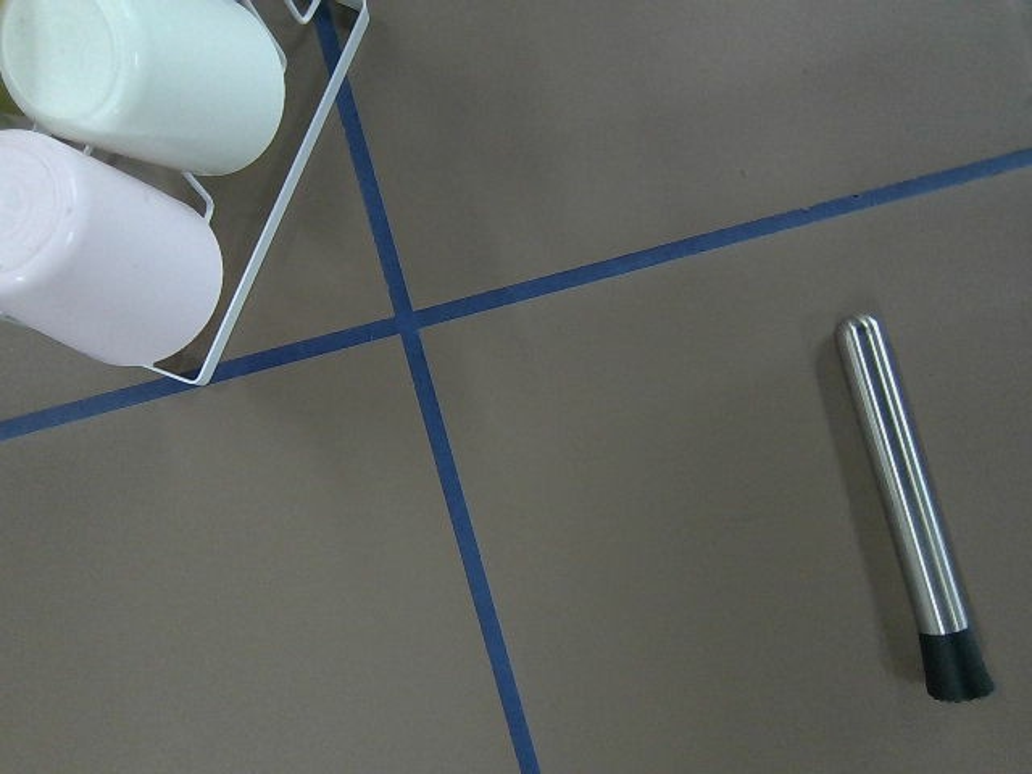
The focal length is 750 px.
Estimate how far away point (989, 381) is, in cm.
42.7
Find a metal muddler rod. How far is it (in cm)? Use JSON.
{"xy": [955, 669], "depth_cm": 39.0}
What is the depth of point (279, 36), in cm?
41.2
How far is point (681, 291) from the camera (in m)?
0.42
